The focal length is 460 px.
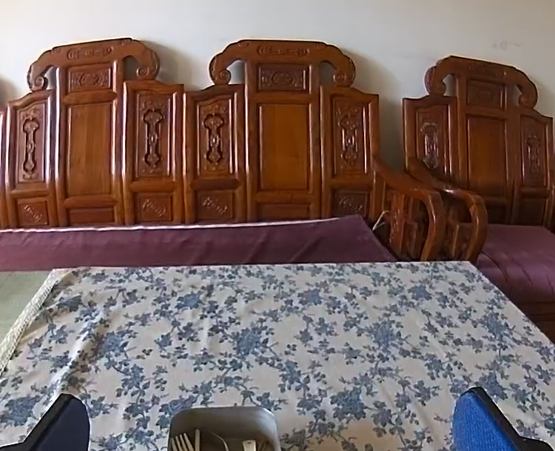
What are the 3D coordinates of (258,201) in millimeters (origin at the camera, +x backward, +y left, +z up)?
(-1622, 67, 85)

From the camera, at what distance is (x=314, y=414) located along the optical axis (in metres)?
0.566

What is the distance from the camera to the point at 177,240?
144.1 centimetres

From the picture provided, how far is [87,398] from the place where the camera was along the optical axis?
570 mm

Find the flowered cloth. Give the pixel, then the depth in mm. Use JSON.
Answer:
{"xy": [273, 342], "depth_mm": 727}

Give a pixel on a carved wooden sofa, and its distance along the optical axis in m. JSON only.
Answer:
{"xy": [140, 164], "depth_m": 1.576}

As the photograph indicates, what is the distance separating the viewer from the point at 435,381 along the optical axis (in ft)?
2.069

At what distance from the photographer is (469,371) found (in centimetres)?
64.9

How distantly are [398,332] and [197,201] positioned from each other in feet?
3.329

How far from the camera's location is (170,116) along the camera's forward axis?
1569 millimetres

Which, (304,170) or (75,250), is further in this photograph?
(304,170)

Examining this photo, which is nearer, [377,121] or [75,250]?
[75,250]

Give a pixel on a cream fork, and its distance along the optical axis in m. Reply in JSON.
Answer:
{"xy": [186, 450], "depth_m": 0.464}

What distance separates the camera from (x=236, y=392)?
607 millimetres

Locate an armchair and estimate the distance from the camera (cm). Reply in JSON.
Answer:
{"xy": [531, 207], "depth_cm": 169.2}

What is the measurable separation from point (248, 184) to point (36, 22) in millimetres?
1065

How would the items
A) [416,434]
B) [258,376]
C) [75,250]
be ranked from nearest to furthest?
[416,434] → [258,376] → [75,250]

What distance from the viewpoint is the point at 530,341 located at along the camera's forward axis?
72.9 cm

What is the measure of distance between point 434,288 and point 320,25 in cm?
110.9

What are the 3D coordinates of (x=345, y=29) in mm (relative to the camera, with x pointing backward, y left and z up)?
(-1587, -255, 736)

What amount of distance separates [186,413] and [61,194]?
4.309 ft
